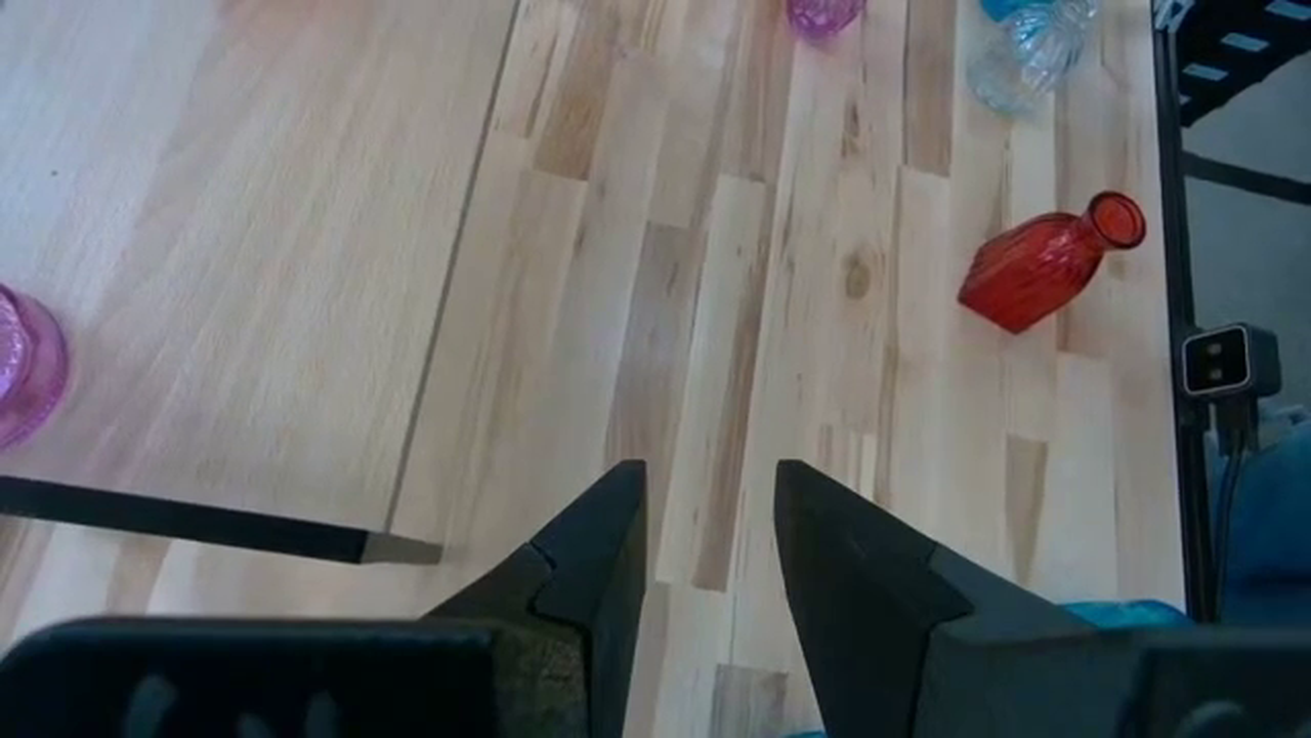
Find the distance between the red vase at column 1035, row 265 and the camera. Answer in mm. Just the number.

425

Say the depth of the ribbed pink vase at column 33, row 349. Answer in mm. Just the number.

223

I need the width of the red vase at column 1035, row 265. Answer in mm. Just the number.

57

